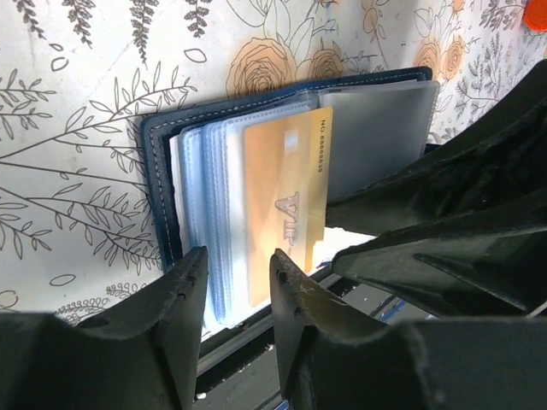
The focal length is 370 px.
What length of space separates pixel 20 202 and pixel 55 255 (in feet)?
0.069

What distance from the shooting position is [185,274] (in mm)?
107

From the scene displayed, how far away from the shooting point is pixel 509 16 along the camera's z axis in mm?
328

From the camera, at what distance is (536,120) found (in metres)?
0.166

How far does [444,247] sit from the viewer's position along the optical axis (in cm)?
15.9

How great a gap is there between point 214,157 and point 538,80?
14.4cm

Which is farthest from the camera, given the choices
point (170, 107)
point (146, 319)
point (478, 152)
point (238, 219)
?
point (478, 152)

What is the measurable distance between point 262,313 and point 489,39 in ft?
0.933

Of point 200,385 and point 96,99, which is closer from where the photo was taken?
point 96,99

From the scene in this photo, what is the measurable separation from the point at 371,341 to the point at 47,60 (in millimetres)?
107

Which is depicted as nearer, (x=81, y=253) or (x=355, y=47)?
(x=81, y=253)

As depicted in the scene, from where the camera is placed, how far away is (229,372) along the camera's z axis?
0.199 metres

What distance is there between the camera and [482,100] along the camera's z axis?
34.4cm

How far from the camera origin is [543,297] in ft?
0.505

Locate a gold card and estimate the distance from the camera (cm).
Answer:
(288, 205), 16.8 cm

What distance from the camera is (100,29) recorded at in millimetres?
103

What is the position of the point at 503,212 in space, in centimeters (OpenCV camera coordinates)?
(8.8, 0.3, 14.8)

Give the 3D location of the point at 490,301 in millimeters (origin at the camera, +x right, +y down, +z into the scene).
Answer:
(97, 43, 172)
